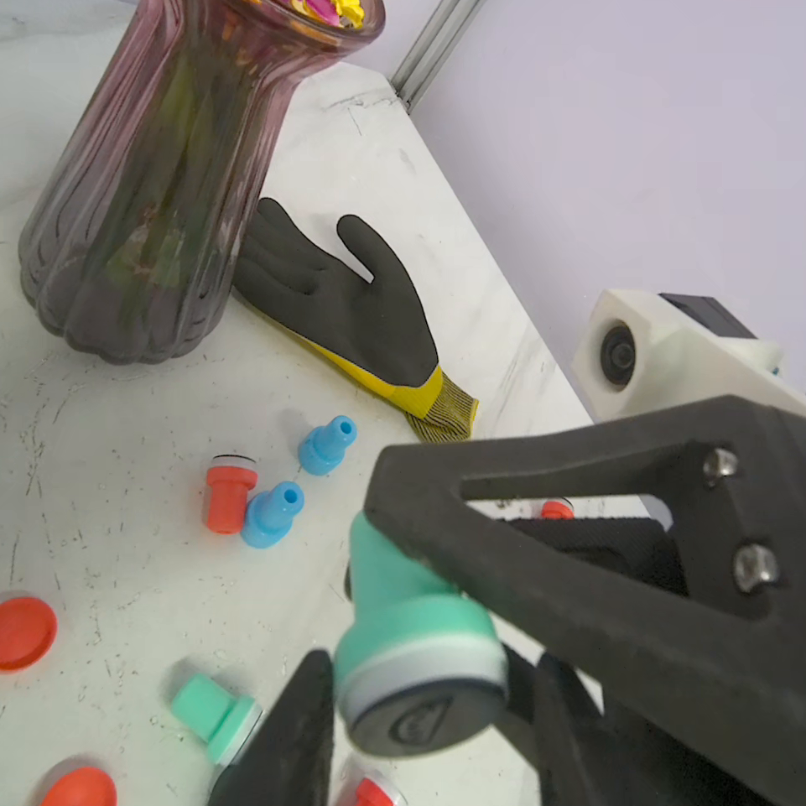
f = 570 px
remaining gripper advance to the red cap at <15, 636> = 3.8 inches.
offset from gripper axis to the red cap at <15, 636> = Left by 6.8 inches, down by 4.3 inches.
